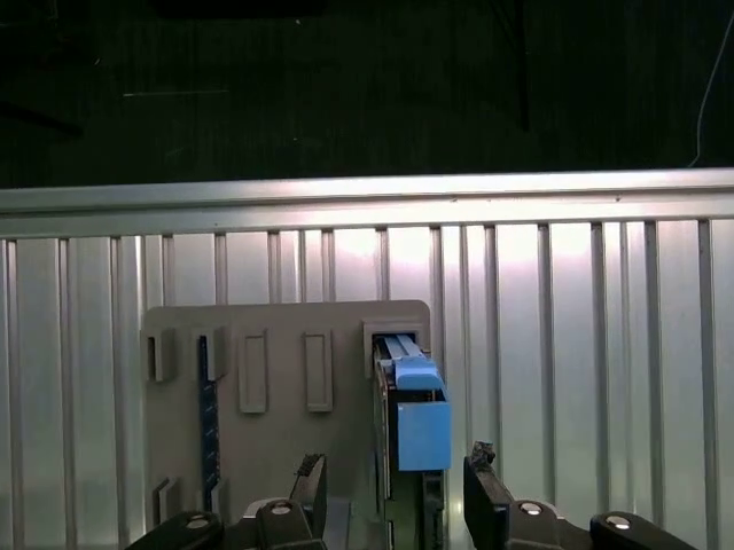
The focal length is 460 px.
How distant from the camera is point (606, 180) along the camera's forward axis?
33.1 cm

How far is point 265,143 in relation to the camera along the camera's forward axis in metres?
1.14

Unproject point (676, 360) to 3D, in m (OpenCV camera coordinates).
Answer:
(0.229, 0.058, 0.332)

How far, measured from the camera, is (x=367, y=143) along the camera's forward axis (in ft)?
3.73

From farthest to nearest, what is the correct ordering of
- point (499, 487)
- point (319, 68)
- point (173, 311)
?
point (319, 68)
point (173, 311)
point (499, 487)

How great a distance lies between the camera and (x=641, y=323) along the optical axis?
1.090 ft

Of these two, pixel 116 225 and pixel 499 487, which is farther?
pixel 116 225

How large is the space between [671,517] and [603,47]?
1187 mm

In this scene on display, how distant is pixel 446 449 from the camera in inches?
6.97

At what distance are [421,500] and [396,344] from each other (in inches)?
3.51

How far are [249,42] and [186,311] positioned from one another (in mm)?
1031

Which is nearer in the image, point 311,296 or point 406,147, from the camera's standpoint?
point 311,296

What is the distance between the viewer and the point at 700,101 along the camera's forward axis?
1.16m

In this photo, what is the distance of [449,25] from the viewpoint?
1.13 metres

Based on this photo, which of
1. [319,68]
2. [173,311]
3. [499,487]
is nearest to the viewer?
[499,487]

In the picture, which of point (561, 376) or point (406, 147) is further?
point (406, 147)

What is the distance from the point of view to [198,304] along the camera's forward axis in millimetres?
332

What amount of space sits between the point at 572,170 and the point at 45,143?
52.56 inches

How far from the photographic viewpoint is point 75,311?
0.33 meters

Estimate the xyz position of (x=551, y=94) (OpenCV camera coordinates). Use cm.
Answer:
(47.0, -47.3, 114.1)

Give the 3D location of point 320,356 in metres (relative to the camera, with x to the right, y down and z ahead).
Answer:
(-0.031, 0.053, 0.318)

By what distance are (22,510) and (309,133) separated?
974mm

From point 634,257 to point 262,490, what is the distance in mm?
321
